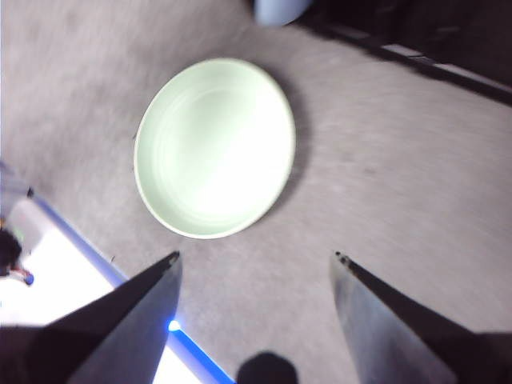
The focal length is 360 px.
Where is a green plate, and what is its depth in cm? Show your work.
Pixel: (214, 146)
Edges: (214, 58), (214, 238)
Apparent size = 238 - 58 = 180 px
True size: about 19.9 cm
Depth = focal length * true size / apparent size = 360 * 19.9 / 180 = 39.8 cm
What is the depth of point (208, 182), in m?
0.413
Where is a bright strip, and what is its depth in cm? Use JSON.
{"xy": [73, 273], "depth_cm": 47.8}
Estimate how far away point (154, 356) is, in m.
0.104
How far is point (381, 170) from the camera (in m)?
0.342
